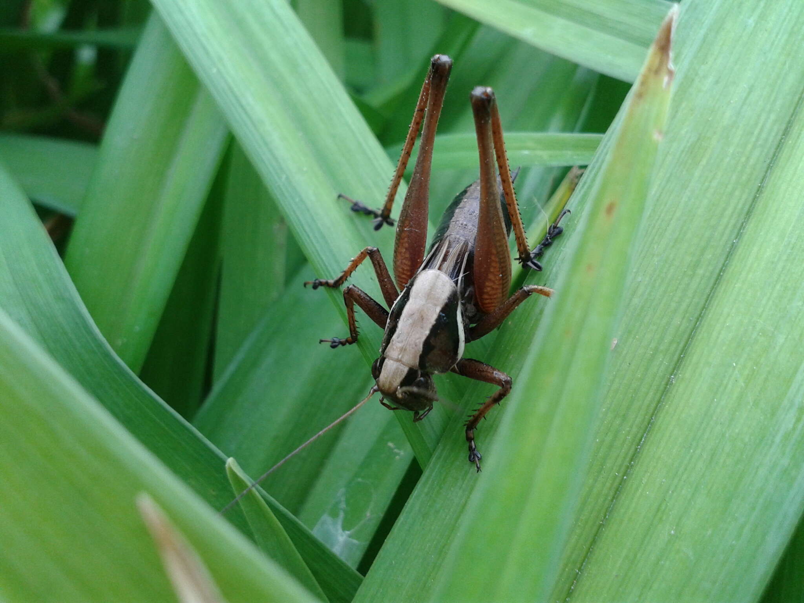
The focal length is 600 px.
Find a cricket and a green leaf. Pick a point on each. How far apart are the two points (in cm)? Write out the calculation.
Cricket: at (446, 270), depth ≈ 4.9 cm
Green leaf: at (145, 194), depth ≈ 4.5 cm
Offset across the image ≈ 2.4 cm
Depth offset = 4.9 − 4.5 = 0.4 cm
Straight-line distance = √(offset across the image² + depth offset²) = √(2.4² + 0.4²) = 2.4 cm
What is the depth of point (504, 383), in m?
0.040
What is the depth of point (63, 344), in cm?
3.7
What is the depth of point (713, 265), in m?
0.036
